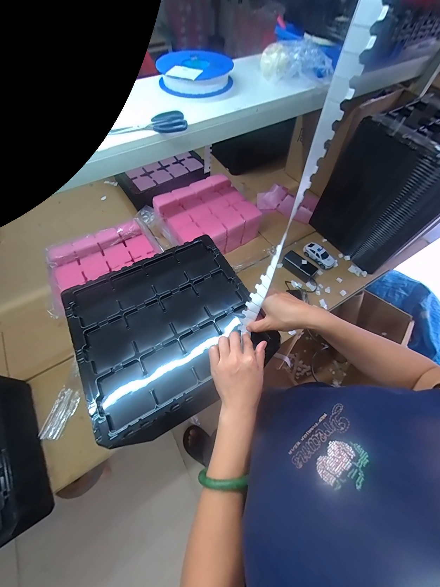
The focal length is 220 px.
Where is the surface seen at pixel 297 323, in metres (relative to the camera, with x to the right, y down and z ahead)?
(0.131, 0.052, 0.379)

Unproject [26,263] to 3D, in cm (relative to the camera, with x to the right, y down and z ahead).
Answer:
(-74.9, -11.8, 86.4)

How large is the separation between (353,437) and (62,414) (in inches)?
28.01

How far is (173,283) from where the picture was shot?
0.522m

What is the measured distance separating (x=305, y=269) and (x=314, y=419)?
24.39 inches

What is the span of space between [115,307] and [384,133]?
0.806m

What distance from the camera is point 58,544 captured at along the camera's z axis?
39.41 inches

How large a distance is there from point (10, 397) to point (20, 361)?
12.3cm

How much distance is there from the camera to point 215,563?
26.2 cm

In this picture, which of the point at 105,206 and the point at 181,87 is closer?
the point at 181,87

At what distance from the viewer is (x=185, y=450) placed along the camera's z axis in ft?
3.778

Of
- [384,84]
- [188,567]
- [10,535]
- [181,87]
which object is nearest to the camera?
[188,567]

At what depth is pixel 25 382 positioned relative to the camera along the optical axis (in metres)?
0.622

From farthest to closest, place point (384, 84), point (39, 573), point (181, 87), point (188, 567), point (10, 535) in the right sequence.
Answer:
1. point (39, 573)
2. point (384, 84)
3. point (181, 87)
4. point (10, 535)
5. point (188, 567)

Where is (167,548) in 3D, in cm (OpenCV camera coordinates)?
(-26.9, 129.7, 113.4)

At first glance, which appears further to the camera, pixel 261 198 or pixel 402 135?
pixel 261 198

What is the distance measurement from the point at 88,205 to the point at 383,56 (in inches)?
44.25

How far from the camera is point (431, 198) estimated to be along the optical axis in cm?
64.7

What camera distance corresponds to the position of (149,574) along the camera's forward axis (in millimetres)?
1070

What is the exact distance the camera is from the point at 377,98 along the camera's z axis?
29.04 inches

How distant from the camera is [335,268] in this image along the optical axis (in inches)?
33.55

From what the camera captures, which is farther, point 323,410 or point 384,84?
point 384,84

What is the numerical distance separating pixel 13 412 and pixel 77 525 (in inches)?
37.82
